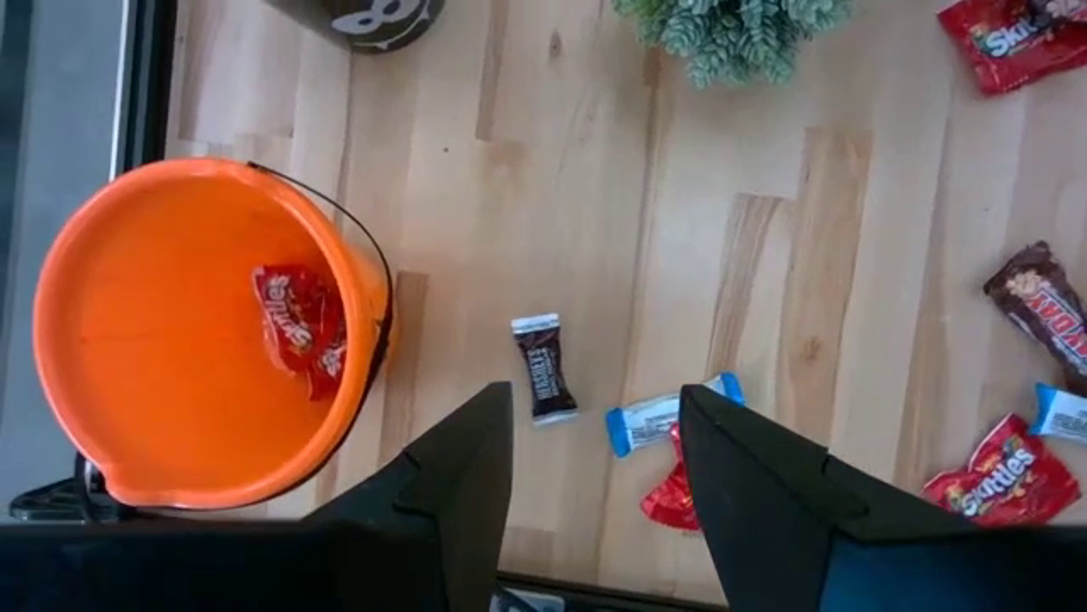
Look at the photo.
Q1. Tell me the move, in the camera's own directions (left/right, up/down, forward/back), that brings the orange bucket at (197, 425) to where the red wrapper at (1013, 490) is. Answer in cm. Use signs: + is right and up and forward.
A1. 49.1, -4.9, 3.8

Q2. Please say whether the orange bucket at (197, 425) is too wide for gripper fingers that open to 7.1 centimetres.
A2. Yes.

